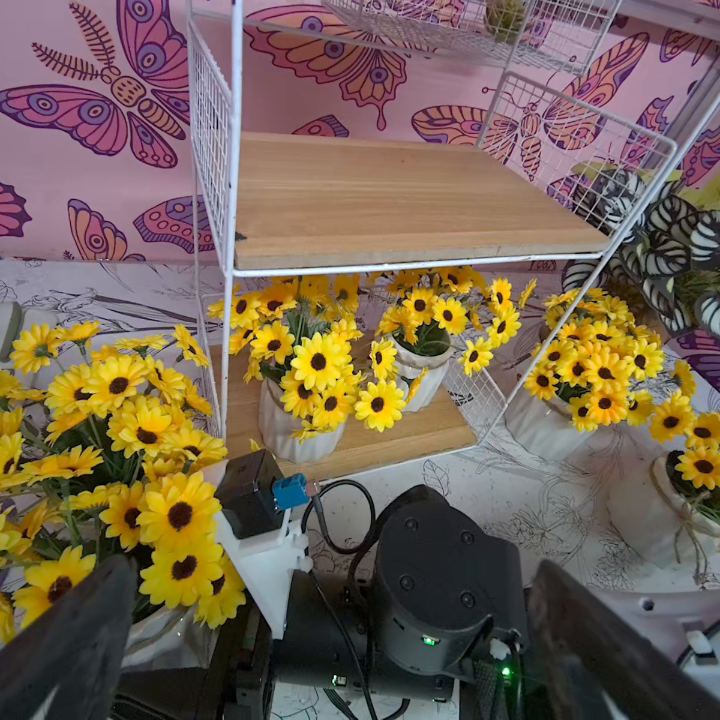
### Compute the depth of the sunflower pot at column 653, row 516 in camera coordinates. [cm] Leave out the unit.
39.7

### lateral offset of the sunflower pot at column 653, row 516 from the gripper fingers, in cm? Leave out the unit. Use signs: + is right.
31.6

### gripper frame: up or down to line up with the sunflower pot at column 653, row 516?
down

